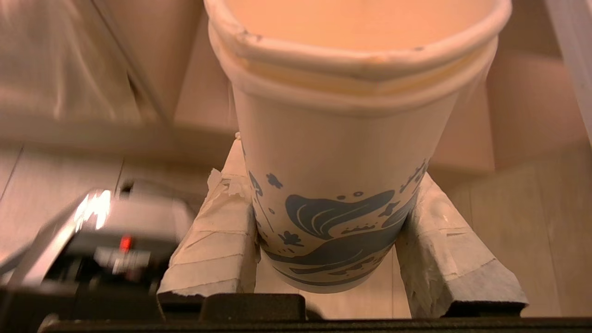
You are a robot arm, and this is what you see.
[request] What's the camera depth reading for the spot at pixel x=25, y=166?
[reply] 99.6 centimetres
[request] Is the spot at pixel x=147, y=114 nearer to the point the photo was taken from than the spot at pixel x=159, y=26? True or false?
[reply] false
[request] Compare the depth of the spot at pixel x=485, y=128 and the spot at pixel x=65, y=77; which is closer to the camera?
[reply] the spot at pixel x=65, y=77
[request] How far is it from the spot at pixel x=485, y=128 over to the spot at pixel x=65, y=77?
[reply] 100.0 centimetres
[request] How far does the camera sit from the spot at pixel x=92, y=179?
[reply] 101.2 centimetres
